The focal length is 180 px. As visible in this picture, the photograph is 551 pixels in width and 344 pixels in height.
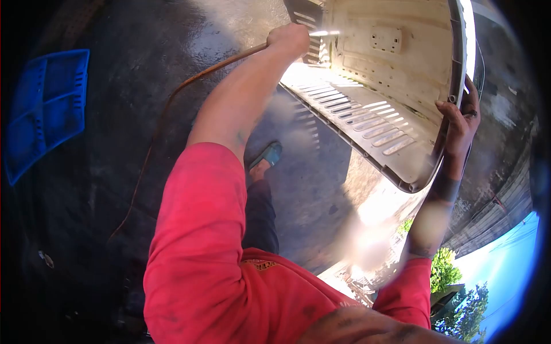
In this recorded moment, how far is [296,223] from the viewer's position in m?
1.639

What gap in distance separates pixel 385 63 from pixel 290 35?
20.29 inches

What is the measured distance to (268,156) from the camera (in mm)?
1099

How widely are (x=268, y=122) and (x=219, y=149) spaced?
0.918m

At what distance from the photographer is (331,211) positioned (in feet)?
6.024

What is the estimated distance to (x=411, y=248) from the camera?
249mm

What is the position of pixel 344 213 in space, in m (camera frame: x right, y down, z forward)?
(0.848, 0.496, 1.975)

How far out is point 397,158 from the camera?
342 millimetres

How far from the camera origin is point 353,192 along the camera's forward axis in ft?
5.690

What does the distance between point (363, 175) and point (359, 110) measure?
1.233 meters

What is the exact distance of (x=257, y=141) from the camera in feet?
3.509

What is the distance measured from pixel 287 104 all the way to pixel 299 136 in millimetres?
220

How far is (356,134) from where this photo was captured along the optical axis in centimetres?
43.7

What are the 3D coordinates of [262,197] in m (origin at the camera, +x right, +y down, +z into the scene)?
(-0.050, 0.113, 0.790)

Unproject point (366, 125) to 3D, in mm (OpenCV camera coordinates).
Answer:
(271, -139, 456)

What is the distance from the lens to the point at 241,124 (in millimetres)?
197

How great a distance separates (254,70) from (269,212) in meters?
0.643

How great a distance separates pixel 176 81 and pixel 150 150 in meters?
0.395
